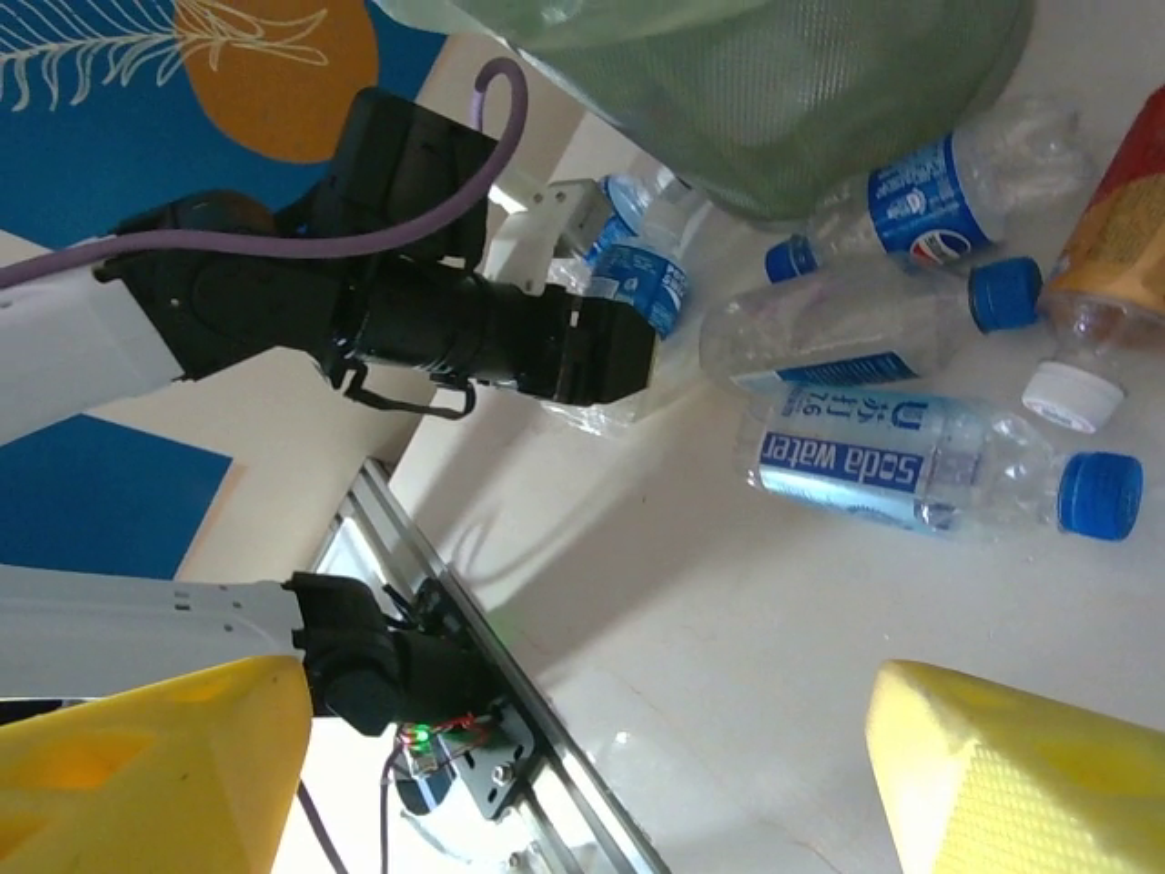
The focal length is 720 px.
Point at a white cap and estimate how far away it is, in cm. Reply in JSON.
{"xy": [1069, 396], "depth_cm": 27.3}
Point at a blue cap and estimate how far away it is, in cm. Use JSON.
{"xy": [1102, 483], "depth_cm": 25.3}
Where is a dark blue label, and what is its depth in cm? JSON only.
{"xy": [920, 210], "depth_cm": 33.1}
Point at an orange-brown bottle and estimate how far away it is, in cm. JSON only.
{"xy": [1102, 301], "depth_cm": 26.3}
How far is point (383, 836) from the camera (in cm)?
54.4
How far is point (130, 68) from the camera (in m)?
0.536
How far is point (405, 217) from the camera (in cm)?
30.7
